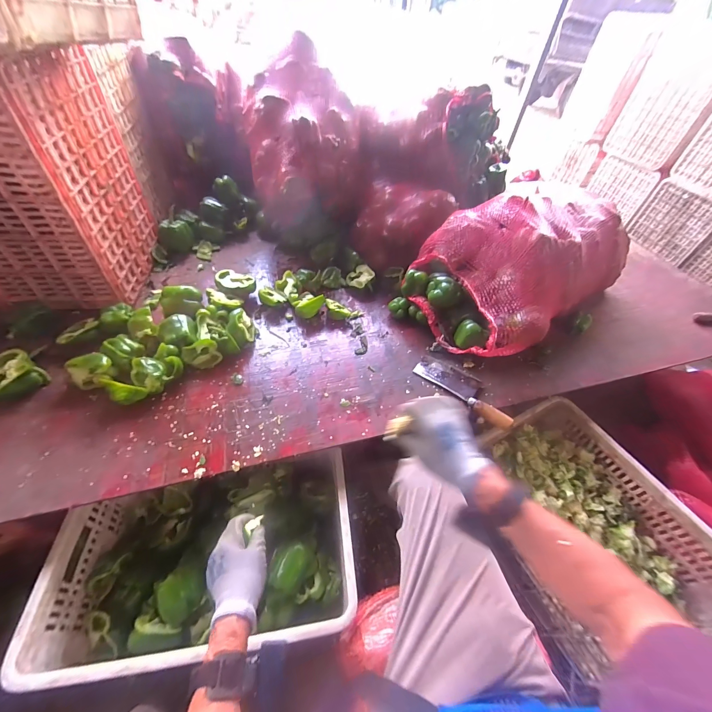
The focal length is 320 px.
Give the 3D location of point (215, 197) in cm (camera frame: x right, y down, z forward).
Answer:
(-49.7, -56.4, 112.6)

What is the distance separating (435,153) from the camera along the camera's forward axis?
0.948 m

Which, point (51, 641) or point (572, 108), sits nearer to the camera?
point (51, 641)

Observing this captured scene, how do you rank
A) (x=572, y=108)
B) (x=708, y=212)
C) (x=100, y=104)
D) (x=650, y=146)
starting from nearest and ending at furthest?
1. (x=100, y=104)
2. (x=708, y=212)
3. (x=650, y=146)
4. (x=572, y=108)

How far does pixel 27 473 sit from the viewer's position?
0.599 metres

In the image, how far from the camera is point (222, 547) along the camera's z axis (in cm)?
43.7

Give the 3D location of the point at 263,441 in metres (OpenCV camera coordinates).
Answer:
(-0.191, 0.176, 0.656)

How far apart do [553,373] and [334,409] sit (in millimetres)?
613

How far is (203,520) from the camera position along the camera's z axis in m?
0.734

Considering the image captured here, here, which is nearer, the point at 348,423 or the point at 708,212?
the point at 348,423

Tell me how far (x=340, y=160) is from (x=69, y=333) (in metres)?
0.862

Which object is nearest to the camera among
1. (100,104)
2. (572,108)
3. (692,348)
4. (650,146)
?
(100,104)

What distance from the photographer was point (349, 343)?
34.10 inches

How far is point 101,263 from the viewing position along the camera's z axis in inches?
30.53

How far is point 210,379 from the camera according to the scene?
0.754 metres

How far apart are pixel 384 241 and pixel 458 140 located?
0.356m

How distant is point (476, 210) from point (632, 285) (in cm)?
70.6

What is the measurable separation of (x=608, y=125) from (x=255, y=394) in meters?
2.353

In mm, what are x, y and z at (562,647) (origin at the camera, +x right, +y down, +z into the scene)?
(467, 661, 719)

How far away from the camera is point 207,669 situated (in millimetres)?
351

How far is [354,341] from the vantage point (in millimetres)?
873

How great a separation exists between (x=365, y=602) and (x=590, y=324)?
0.955 meters

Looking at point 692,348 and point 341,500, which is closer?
point 341,500
